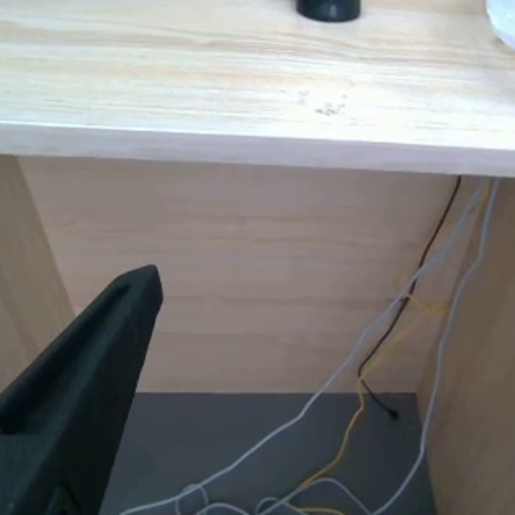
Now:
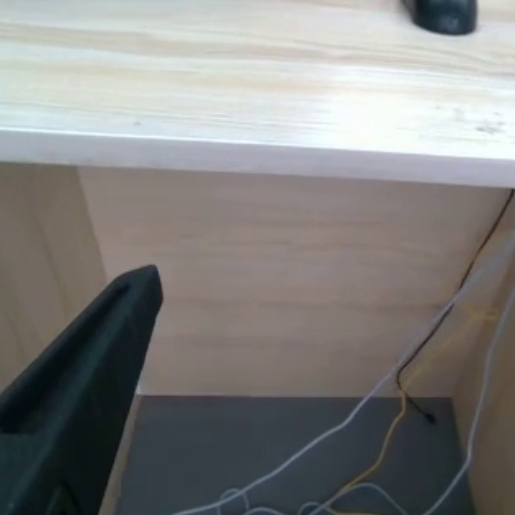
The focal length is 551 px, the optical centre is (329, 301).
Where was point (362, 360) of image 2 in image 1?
[322, 355]
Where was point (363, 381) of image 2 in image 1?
[318, 377]
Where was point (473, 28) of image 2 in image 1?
[357, 15]
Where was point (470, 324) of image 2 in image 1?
[426, 318]
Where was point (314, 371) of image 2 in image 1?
[275, 367]
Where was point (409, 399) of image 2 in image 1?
[371, 395]
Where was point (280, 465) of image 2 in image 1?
[240, 460]
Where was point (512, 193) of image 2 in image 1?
[459, 182]
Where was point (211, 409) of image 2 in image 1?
[173, 405]
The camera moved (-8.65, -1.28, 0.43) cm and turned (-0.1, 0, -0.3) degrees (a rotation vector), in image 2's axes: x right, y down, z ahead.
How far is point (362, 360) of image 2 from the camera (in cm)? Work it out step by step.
In image 1: (322, 355)
Lens distortion: small
Without the rotation = (322, 355) rotated by (0.1, 0, 0.3) degrees = (322, 354)
Parallax in x = 322 − 362 = -40 px
Pixels from centre = 322 − 329 = -7 px
Depth = (focal length × move right − pixels from centre × move ahead) ÷ parallax = (551 × (-8.65) − (-7) × 0.43) ÷ (-40) = (-4766.15 − (-3.01)) ÷ (-40) = -4763.14 ÷ (-40) = 119.1 cm
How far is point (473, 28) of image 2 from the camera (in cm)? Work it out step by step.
In image 1: (357, 15)
Lens distortion: small
Without the rotation = (357, 15) rotated by (0.1, 0, 0.3) degrees = (359, 14)
Parallax in x = 359 − 473 = -114 px
Pixels from centre = 359 − 329 = 30 px
Depth = (focal length × move right − pixels from centre × move ahead) ÷ parallax = (551 × (-8.65) − 30 × 0.43) ÷ (-114) = (-4766.15 − 12.9) ÷ (-114) = -4779.05 ÷ (-114) = 41.9 cm
